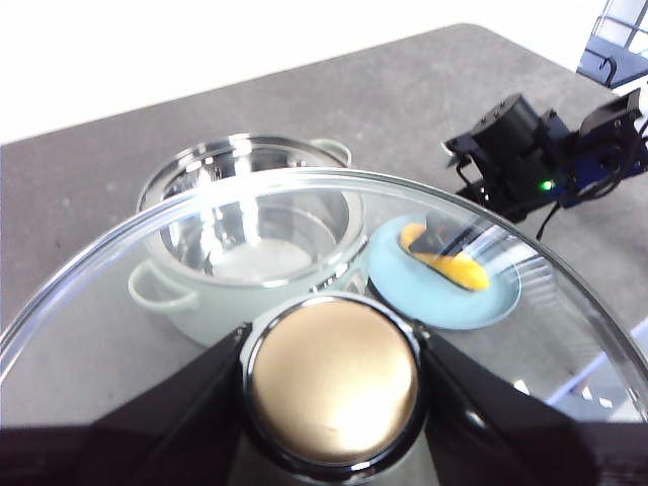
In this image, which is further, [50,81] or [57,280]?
[50,81]

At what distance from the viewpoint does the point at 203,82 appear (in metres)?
0.902

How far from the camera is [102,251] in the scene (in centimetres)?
16.0

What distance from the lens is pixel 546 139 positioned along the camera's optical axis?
0.440 metres

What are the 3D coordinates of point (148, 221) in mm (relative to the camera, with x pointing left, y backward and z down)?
(67, -168, -8)

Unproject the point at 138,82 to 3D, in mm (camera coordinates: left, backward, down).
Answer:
(347, -830, -290)

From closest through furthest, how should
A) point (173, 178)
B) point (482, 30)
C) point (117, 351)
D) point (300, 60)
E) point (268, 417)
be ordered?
point (268, 417) → point (117, 351) → point (173, 178) → point (300, 60) → point (482, 30)

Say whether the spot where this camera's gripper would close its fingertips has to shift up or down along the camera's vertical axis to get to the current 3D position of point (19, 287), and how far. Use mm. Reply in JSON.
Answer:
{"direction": "down", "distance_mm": 27}

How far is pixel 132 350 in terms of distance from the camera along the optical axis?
47.8cm

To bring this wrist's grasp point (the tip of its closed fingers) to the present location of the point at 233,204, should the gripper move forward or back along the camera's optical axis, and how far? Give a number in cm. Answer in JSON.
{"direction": "forward", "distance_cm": 6.6}

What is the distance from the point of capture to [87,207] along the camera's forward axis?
2.176ft

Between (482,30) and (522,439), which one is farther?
(482,30)

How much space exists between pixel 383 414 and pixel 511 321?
0.500 m

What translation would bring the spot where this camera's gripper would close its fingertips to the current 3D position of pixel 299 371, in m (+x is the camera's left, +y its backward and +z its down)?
(0.007, 0.035, 0.000)

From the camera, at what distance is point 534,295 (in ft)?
0.533

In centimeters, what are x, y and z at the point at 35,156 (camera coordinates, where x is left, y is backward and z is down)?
(47.2, -73.8, -13.9)

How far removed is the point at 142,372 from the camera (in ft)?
1.593

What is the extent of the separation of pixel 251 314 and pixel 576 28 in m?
1.572

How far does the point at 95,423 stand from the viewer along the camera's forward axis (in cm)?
7.4

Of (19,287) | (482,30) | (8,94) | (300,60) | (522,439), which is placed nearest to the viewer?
(522,439)

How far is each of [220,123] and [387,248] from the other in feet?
1.351

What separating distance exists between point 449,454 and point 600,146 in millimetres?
417

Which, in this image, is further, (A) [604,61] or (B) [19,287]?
(A) [604,61]

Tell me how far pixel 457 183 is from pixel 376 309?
26.11 inches

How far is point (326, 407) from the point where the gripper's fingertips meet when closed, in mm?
40

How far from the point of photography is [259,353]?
0.331ft

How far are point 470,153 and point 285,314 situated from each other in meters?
0.423
